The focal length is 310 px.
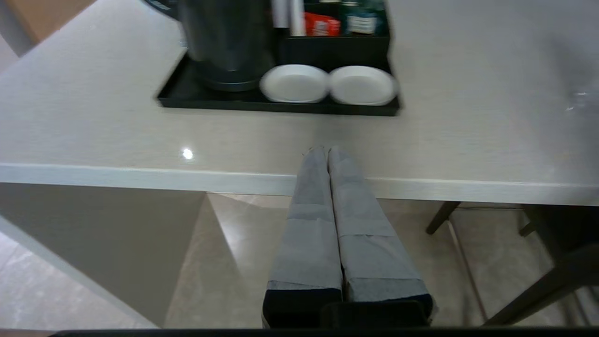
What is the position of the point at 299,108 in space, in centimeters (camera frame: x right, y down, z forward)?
(0.2, -9.5, 43.6)

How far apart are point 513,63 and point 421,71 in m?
0.173

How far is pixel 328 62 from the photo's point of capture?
0.496 metres

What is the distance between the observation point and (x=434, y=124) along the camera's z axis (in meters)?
0.427

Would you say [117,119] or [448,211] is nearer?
[117,119]

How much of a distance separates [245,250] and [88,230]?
0.626 metres

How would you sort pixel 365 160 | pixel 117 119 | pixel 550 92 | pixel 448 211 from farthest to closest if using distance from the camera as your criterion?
pixel 448 211, pixel 550 92, pixel 117 119, pixel 365 160

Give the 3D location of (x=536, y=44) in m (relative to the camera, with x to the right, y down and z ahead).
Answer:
(0.461, -0.252, 0.576)

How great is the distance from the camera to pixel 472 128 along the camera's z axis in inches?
16.61

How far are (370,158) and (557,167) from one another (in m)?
0.232

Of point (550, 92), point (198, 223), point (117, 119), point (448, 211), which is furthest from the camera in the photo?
point (198, 223)

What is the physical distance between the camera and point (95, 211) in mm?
696

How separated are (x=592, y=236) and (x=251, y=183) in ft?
2.209

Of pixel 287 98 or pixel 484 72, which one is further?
pixel 484 72

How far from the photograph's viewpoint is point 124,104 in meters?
0.459

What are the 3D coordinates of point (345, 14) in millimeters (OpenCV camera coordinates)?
(75, -254, 477)

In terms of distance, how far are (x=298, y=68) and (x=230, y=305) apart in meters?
0.909

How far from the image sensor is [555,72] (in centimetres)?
51.2

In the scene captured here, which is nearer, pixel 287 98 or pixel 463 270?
pixel 287 98

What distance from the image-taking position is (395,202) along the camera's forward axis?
134.1 cm

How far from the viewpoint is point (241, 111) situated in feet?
1.461

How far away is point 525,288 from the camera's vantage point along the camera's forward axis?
43.25 inches

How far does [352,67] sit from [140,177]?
1.155 ft
